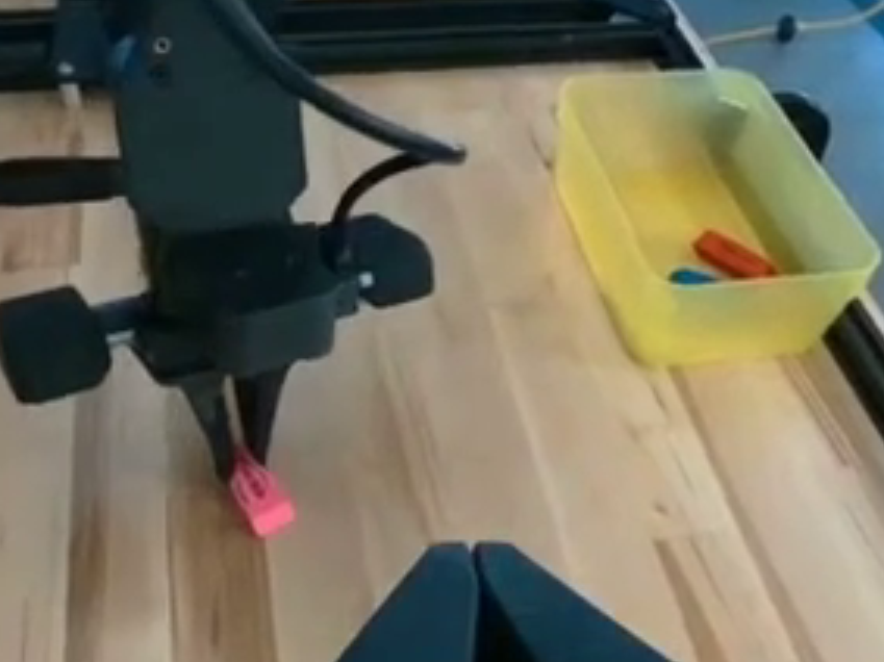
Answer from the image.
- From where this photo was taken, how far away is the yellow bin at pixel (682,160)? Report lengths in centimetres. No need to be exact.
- It's about 66cm away.
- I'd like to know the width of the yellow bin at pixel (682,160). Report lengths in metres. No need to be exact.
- Somewhere near 0.14m.
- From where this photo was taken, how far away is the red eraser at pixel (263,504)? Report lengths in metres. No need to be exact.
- About 0.47m from the camera.
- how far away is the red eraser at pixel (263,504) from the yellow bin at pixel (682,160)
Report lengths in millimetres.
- I'd say 373mm.
